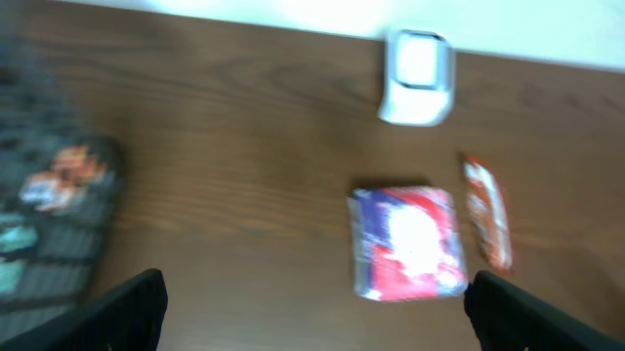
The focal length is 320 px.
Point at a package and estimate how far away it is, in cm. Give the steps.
Position in the image: (408, 264)
Opposite edges: (404, 187), (411, 299)
Apparent size = √((411 − 404)² + (299 − 187)²) = 112 px
Real size ≈ 14.0 cm
Depth = focal length × real size / apparent size = 320 × 14.0 / 112 = 40.0 cm
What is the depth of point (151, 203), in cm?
42.4
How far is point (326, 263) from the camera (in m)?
0.425
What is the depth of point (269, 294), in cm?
40.4
